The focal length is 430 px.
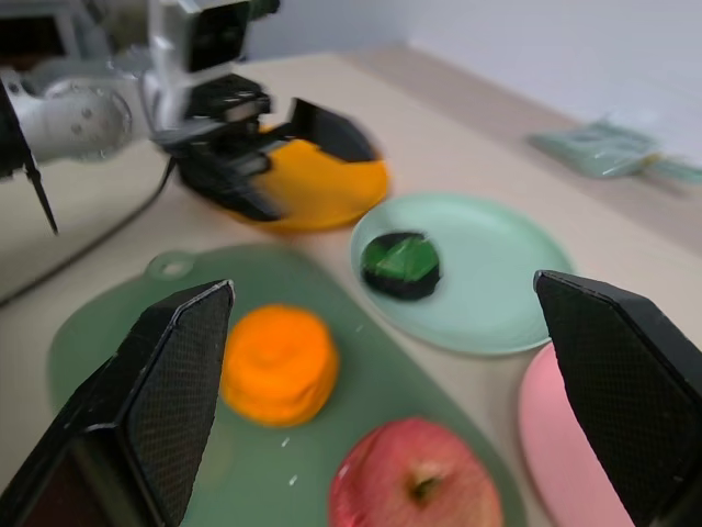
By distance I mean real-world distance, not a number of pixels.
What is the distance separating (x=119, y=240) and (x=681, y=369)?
15.96 inches

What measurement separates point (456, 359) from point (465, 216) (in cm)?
17.0

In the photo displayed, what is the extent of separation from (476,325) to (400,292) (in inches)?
2.66

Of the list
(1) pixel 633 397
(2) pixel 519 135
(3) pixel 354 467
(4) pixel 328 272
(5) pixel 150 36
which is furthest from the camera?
(2) pixel 519 135

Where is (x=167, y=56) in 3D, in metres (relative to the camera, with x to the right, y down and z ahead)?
(-0.101, -0.116, 0.243)

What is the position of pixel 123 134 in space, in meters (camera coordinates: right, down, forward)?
(-0.145, -0.084, 0.281)

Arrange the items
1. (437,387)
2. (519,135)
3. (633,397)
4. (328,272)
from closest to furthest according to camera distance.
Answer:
1. (633,397)
2. (437,387)
3. (328,272)
4. (519,135)

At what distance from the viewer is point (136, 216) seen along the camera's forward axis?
40.6cm

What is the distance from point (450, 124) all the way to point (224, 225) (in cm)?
38.2

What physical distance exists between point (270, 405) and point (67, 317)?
0.18 m

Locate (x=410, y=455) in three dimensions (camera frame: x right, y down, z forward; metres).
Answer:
(0.031, 0.089, 0.201)

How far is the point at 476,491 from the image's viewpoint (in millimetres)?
193

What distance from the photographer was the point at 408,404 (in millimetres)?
288

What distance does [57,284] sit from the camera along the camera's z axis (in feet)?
1.11

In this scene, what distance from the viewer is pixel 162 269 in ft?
1.18

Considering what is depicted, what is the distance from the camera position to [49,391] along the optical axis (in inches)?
10.74

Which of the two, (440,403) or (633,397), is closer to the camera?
(633,397)

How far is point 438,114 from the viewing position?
65.2 cm

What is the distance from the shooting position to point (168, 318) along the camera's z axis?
0.239 ft

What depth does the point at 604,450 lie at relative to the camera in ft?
0.25

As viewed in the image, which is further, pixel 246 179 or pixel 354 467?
pixel 246 179

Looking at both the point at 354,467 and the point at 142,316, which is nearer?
the point at 142,316

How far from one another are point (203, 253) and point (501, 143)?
43.3cm
